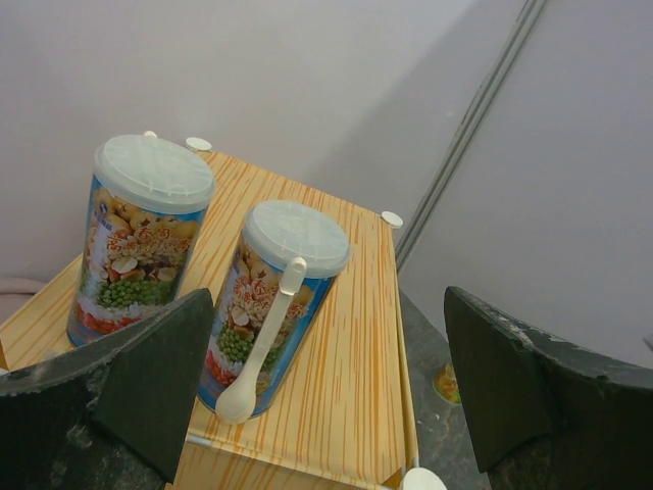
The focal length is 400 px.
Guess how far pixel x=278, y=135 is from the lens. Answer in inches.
26.5 in
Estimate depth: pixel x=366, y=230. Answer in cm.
55.1 cm
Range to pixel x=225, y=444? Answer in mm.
252 mm
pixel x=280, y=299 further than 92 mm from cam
Yes
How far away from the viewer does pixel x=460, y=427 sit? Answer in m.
0.739 m
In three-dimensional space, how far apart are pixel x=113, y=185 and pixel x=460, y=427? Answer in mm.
741 mm
